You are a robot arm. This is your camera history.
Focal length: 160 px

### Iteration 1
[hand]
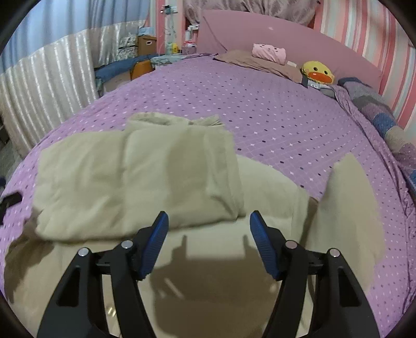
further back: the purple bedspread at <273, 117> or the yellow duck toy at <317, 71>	The yellow duck toy

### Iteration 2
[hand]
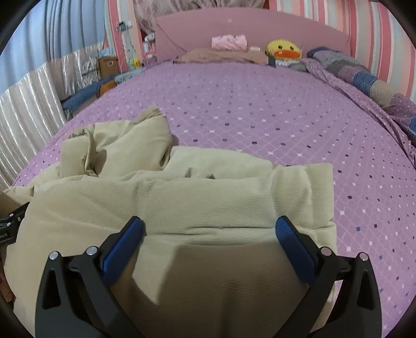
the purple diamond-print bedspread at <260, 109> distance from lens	14.0 inches

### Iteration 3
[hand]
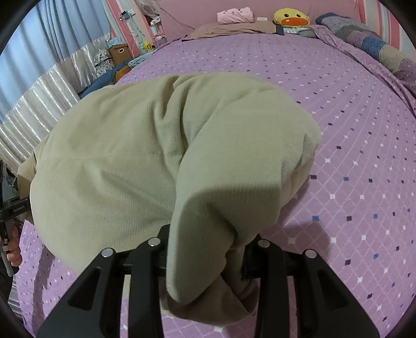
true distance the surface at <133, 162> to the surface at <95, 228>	2.6 inches
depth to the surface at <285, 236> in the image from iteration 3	5.7 inches
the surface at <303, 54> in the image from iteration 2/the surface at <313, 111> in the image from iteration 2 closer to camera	The surface at <313, 111> in the image from iteration 2
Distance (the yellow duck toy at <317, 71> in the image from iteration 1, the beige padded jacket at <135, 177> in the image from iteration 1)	57.8 inches
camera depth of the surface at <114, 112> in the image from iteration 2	16.9 inches
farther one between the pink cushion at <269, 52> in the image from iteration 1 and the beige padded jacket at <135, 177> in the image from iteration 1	The pink cushion
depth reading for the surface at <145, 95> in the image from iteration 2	19.8 inches
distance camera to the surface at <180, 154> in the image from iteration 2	8.2 inches
